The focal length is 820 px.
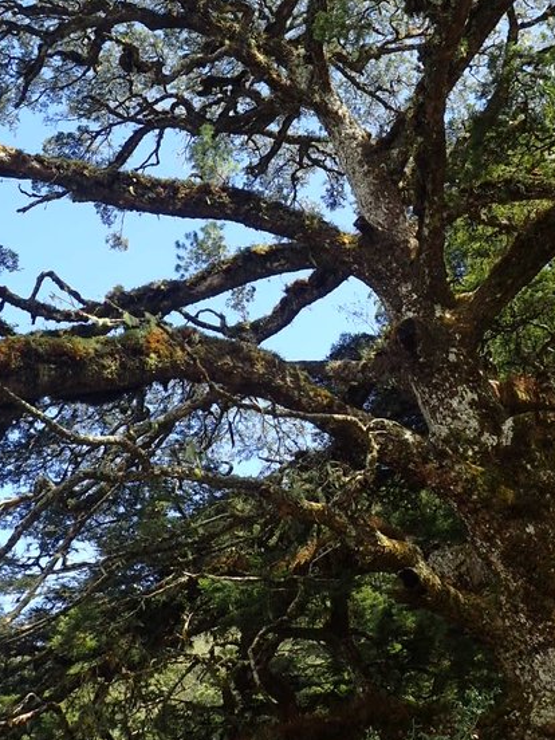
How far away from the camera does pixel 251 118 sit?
31.4ft

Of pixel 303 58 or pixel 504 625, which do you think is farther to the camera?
pixel 303 58

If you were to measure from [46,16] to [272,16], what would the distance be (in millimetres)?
2645

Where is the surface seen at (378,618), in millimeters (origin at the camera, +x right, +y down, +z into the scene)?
(993, 2412, 8106)

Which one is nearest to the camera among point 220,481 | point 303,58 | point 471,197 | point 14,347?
point 220,481

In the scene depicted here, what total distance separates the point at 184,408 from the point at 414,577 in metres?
1.95

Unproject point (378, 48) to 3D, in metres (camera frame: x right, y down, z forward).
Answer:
(1.22, -3.87, 9.57)

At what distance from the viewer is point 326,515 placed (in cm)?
505

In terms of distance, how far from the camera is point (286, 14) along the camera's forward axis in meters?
8.95

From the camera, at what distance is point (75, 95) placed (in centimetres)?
999

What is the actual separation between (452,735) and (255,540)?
2.25 meters

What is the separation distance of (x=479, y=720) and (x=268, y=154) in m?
7.10

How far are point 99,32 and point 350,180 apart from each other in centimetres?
343

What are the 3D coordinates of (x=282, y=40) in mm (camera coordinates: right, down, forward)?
(55, -3769, 9120)

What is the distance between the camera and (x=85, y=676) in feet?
20.0

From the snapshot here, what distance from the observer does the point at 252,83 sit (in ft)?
31.7

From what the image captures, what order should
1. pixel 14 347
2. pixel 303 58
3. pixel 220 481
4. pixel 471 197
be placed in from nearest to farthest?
pixel 220 481, pixel 14 347, pixel 471 197, pixel 303 58

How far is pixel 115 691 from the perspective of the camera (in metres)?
7.13

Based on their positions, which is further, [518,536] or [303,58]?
[303,58]

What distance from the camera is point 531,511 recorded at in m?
5.64

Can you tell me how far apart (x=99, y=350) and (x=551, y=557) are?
3.70 metres

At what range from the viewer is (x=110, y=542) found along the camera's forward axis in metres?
7.03

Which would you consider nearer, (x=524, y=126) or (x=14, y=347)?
(x=14, y=347)
